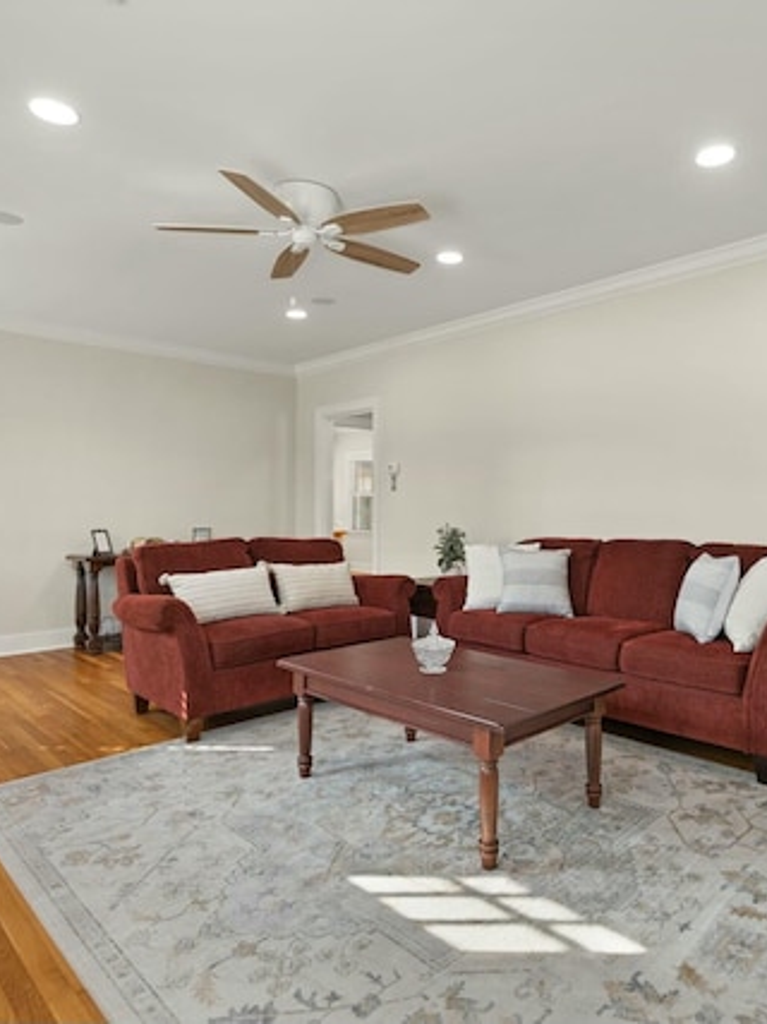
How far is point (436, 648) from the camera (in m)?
2.854
